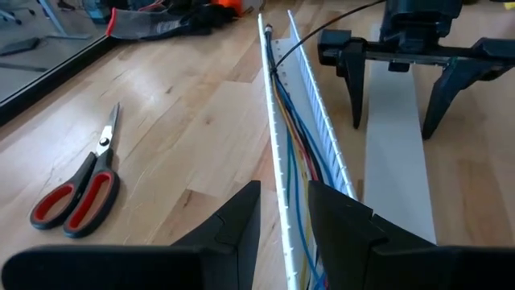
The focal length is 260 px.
Measured along the approach axis, the fingertips are short of the long white slotted plastic duct @ x=320, y=132 by 16.0 cm.
The sideways correction needed to align the end effector with the long white slotted plastic duct @ x=320, y=132 is 5.2 cm to the right.
